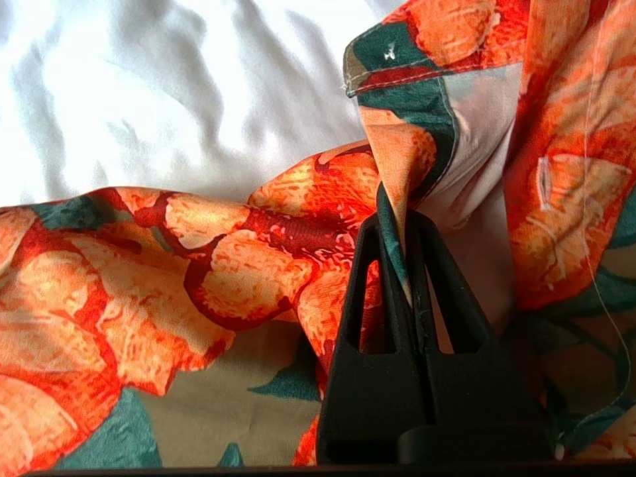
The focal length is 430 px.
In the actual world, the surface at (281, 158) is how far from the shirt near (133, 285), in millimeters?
87 mm.
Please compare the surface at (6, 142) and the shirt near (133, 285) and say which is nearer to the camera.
The shirt near (133, 285).
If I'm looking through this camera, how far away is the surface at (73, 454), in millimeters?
148 mm.
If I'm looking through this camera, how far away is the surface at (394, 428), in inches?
2.8 in.
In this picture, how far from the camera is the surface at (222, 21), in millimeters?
219 mm.
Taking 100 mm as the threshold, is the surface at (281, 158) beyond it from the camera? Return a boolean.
True
